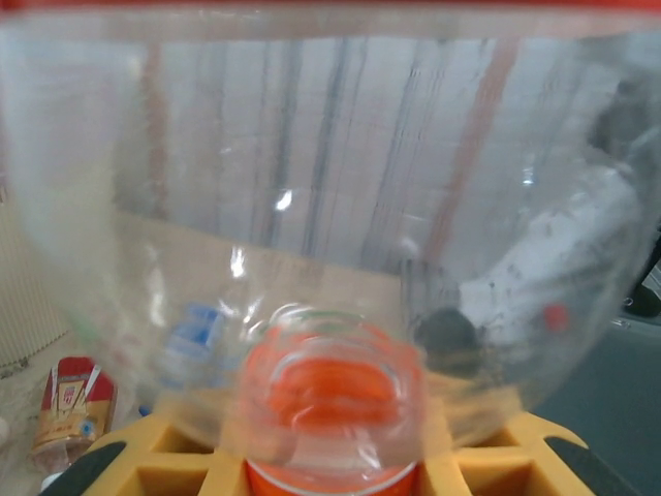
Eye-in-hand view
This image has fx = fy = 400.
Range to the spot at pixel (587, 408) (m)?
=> 0.519 m
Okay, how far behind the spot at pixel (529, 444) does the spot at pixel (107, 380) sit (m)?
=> 0.335 m
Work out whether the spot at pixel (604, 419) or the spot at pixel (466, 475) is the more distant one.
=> the spot at pixel (604, 419)
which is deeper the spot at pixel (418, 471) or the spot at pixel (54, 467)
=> the spot at pixel (54, 467)
